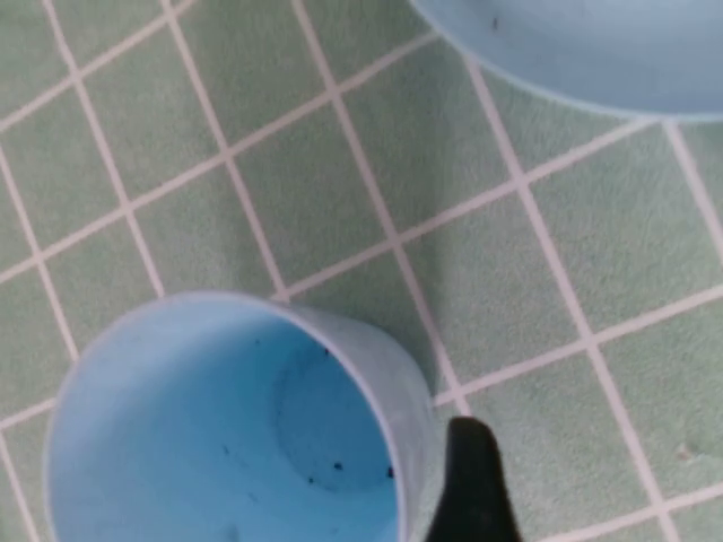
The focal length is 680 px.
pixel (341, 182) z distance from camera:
206 millimeters.
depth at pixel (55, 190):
233 millimeters.
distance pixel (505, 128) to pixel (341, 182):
50 millimeters.
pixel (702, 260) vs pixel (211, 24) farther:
Pixel (211, 24).
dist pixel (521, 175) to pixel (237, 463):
114 millimeters.
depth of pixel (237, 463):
194 millimeters.
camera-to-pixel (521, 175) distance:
192 millimeters.
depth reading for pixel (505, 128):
193 millimeters.
